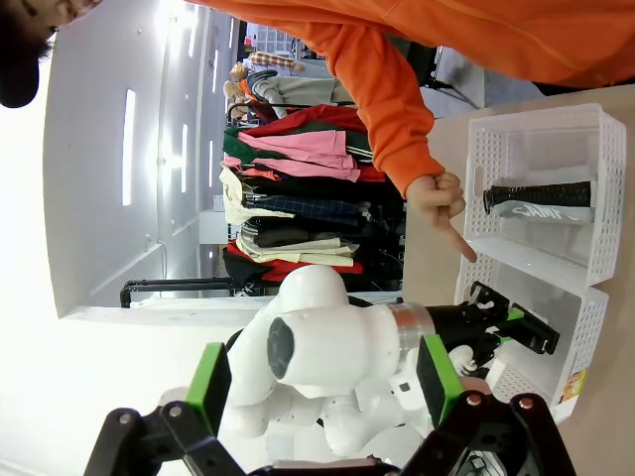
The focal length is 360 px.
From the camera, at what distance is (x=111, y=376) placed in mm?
1809

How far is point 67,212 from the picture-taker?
1974 millimetres

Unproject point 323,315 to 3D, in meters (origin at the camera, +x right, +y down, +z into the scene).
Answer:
(0.003, 0.076, 0.379)

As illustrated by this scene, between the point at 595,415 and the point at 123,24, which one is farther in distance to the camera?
the point at 123,24

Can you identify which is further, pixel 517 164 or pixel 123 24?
pixel 123 24

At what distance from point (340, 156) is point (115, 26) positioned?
245.6 centimetres

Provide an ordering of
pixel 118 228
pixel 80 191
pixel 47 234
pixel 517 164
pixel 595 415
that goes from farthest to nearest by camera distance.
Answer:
1. pixel 118 228
2. pixel 80 191
3. pixel 47 234
4. pixel 517 164
5. pixel 595 415

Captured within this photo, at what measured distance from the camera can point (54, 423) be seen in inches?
69.82

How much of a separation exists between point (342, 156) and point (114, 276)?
2.21m

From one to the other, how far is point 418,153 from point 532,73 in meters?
0.21

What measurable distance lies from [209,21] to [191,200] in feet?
9.83

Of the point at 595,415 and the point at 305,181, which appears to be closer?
the point at 595,415

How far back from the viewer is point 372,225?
2.12 m

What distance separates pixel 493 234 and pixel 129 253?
330.4cm

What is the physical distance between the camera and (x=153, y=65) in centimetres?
356.4

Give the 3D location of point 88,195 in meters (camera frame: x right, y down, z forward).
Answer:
(-1.735, -0.366, 2.285)

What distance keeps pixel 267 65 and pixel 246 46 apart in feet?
6.78

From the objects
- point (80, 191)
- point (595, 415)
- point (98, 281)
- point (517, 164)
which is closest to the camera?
point (595, 415)

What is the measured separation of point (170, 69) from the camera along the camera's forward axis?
4064mm

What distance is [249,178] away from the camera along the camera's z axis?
1914 mm

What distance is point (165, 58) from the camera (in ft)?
12.94

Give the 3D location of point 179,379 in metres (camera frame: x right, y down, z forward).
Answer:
(-0.813, 0.768, 1.852)

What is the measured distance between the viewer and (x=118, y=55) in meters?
2.56
